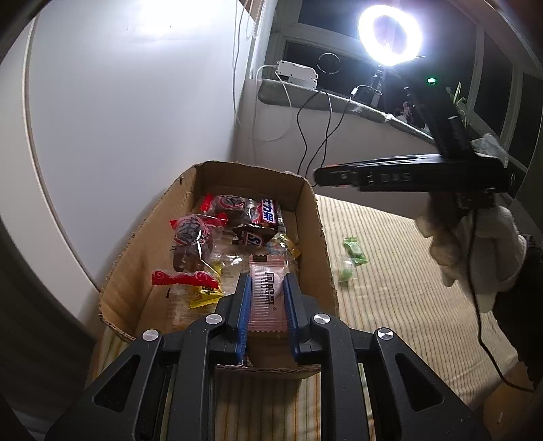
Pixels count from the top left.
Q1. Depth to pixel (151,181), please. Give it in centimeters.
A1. 22

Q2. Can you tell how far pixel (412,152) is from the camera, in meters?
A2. 0.59

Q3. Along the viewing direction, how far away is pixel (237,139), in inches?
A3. 25

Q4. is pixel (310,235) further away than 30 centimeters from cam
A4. no

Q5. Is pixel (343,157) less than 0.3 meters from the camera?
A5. no

